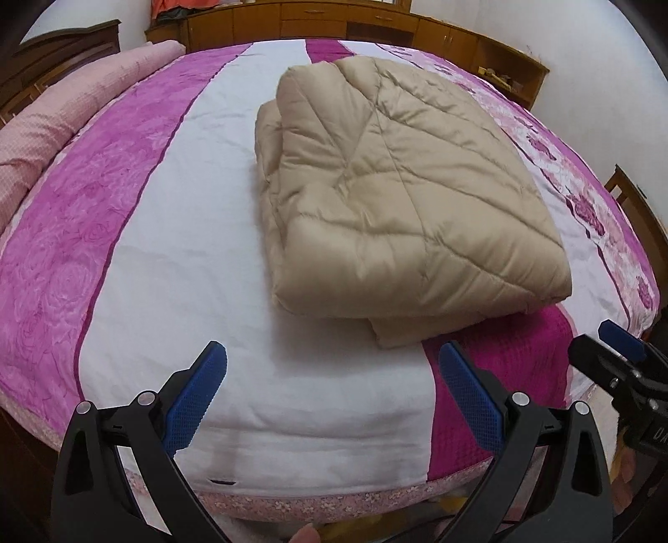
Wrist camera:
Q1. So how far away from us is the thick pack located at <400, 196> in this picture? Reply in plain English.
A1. The distance from the camera to the thick pack located at <400, 196> is 13.2 cm.

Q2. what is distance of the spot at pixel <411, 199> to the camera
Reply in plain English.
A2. Relative to the camera, the spot at pixel <411, 199> sits at a depth of 13.1 cm.

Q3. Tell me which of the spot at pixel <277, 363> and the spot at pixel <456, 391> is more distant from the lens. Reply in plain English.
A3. From the camera's viewpoint, the farther of the spot at pixel <277, 363> and the spot at pixel <456, 391> is the spot at pixel <277, 363>.

